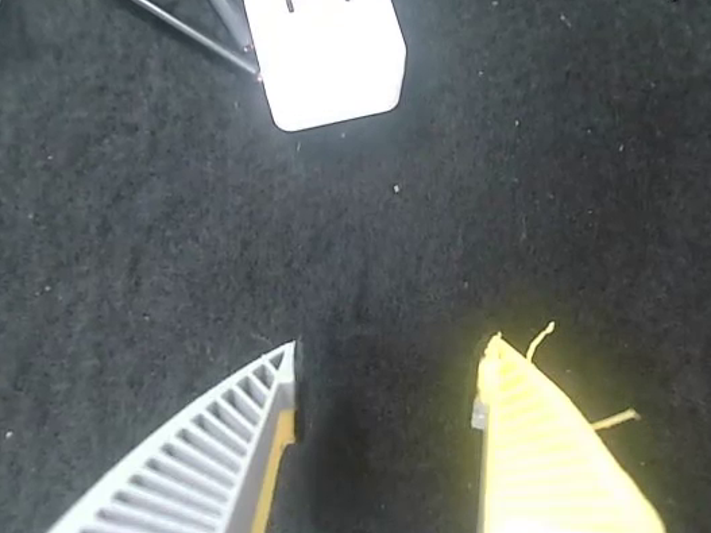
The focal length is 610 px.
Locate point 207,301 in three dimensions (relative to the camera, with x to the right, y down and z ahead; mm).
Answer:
(-34, 8, 140)

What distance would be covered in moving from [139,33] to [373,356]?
9.7cm

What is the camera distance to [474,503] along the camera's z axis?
0.441 ft

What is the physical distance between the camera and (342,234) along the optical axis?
144 millimetres

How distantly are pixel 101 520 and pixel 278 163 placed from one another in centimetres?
9.0

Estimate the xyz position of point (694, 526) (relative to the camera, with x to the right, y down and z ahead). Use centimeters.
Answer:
(7.6, 5.9, 13.7)

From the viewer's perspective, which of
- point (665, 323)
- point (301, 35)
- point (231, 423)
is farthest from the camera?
point (665, 323)

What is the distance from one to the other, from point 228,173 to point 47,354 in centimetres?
5.7

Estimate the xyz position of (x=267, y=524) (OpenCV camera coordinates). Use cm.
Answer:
(-1.9, 5.5, 13.2)

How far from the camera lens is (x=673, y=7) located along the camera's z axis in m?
0.16

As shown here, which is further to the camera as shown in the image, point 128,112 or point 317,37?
point 128,112

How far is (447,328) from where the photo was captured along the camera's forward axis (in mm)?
141

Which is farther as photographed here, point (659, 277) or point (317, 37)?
point (659, 277)

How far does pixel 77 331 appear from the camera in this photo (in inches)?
5.43

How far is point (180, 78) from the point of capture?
150mm

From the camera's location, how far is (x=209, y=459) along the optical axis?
0.289ft

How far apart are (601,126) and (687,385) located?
6.5cm

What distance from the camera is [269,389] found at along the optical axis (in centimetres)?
10.6

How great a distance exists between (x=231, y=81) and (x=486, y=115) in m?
0.06

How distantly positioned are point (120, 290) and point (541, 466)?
0.319 ft

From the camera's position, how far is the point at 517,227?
14.6 centimetres

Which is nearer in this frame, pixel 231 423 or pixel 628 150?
pixel 231 423

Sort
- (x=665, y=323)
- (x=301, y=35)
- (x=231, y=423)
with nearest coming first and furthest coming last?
(x=231, y=423) → (x=301, y=35) → (x=665, y=323)
